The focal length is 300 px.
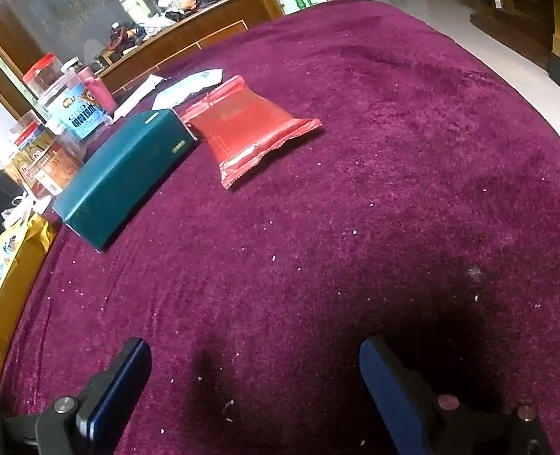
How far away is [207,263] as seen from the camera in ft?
0.612

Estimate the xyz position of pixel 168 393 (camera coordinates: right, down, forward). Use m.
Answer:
(-0.059, 0.088, 0.136)

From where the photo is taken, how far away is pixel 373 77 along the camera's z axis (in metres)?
0.262

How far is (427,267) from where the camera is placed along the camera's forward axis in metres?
0.131

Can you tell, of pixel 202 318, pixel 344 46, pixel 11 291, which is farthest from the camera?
pixel 344 46

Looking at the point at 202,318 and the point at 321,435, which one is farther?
the point at 202,318

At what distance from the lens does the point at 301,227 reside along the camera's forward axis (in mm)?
176

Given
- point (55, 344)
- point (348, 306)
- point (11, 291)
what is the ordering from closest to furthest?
1. point (348, 306)
2. point (55, 344)
3. point (11, 291)

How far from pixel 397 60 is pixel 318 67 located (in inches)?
3.74

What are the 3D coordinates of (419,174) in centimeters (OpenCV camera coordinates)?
(8.4, -3.3, 16.8)

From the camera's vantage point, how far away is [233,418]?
117mm

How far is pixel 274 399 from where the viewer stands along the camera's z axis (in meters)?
0.117

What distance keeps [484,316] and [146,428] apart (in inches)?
6.97

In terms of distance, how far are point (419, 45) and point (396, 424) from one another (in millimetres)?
361

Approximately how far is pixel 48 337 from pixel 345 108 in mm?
338

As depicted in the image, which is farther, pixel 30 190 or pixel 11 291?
pixel 30 190

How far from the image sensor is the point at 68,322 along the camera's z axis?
20.7 cm

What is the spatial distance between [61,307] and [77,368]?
86 millimetres

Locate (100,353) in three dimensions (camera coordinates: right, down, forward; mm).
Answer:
(-126, 86, 171)

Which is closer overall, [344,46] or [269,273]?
[269,273]

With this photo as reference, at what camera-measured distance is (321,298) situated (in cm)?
14.2

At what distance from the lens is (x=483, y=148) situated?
158 millimetres

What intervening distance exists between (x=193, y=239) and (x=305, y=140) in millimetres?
114
